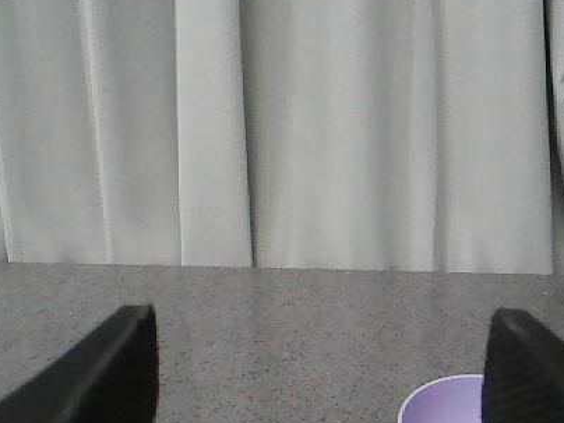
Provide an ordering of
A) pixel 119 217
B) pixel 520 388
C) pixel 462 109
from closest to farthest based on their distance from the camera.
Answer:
pixel 520 388 → pixel 462 109 → pixel 119 217

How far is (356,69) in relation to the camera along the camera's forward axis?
2.619ft

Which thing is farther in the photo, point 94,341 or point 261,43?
point 261,43

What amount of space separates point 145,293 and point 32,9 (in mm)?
360

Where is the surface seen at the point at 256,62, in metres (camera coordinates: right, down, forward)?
(-0.031, -0.181, 0.827)

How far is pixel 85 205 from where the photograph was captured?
0.905 metres

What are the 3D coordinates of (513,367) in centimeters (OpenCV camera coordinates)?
(3.5, 2.4, 10.3)

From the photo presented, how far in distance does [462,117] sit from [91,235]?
0.497m

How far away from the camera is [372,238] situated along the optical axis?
86.3 cm

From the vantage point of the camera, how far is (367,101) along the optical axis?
808mm

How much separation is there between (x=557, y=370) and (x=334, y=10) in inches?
29.03

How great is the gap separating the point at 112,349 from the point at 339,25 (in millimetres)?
733

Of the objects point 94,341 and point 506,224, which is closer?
point 94,341

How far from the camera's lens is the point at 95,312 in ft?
2.602

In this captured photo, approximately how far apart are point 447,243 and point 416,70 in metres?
0.222

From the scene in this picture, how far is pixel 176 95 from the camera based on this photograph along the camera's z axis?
84.4 centimetres

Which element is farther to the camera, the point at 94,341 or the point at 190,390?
the point at 190,390

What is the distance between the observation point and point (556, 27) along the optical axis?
742mm

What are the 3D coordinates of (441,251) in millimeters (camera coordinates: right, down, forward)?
(202, 51, 861)

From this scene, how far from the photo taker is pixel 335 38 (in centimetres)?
79.4

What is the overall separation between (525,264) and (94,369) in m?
0.819

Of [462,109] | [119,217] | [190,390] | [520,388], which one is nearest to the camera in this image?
[520,388]

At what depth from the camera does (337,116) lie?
32.50 inches
